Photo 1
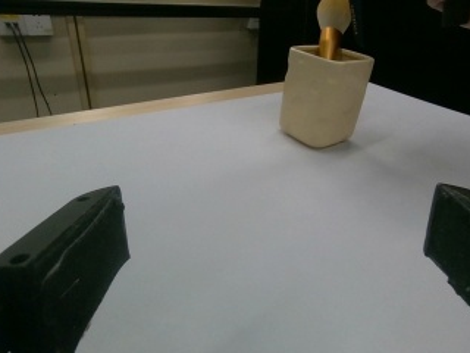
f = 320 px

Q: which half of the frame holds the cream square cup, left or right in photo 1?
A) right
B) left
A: A) right
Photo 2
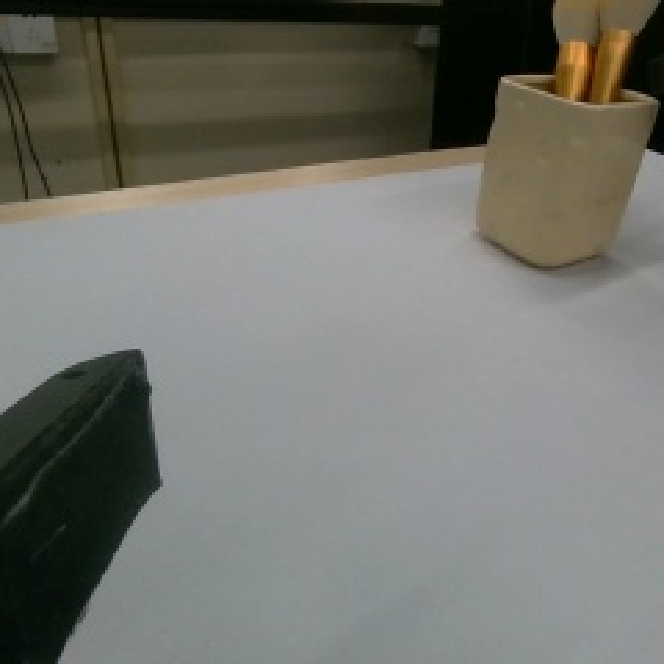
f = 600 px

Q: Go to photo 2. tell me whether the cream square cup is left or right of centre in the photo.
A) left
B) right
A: B) right
